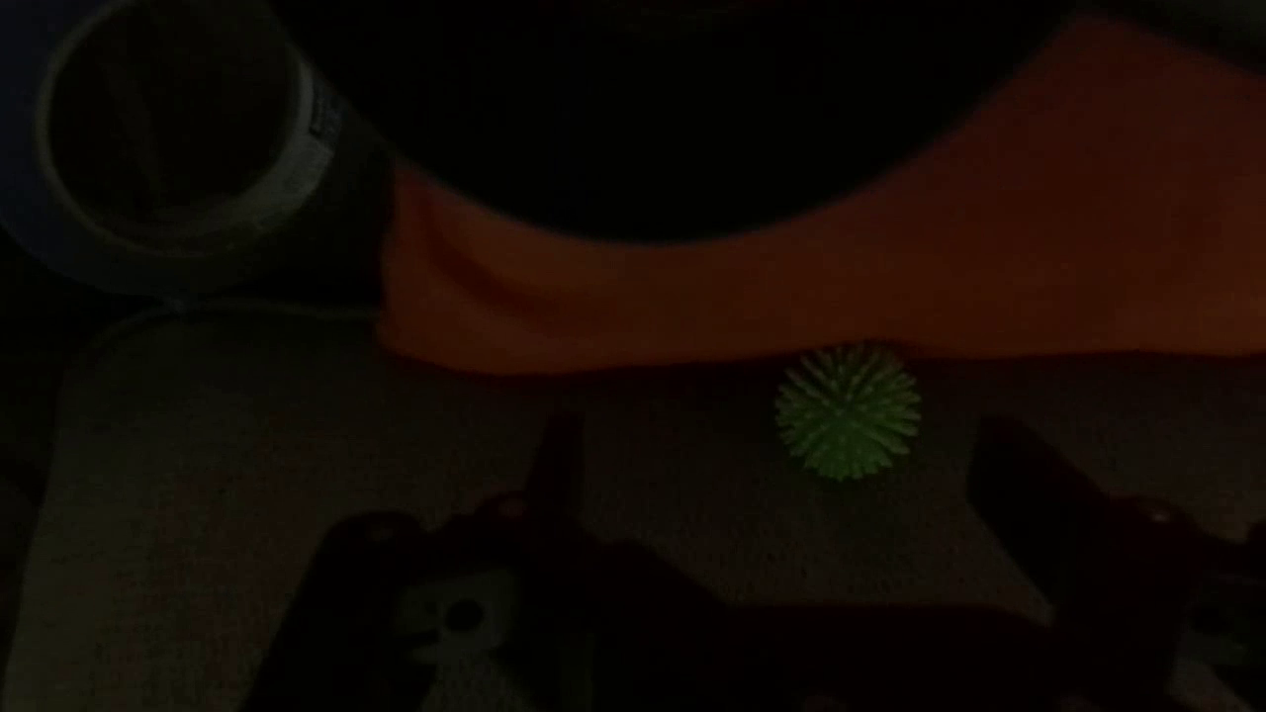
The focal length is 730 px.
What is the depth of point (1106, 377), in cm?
21.1
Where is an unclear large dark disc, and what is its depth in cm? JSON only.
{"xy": [653, 119], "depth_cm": 8.6}
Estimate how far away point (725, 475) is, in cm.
20.1
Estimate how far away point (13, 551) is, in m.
0.233
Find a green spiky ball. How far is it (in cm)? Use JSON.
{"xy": [847, 410], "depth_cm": 19.1}
